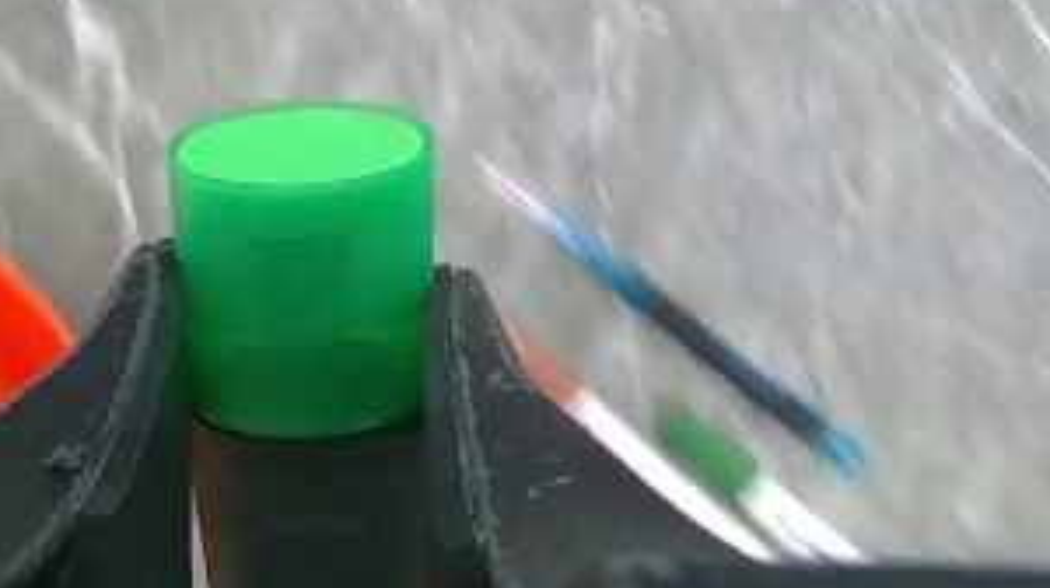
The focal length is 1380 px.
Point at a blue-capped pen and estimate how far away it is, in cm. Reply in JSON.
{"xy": [572, 236], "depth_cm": 41.5}
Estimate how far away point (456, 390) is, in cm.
10.6
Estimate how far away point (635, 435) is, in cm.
38.7
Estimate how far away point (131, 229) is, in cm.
39.5
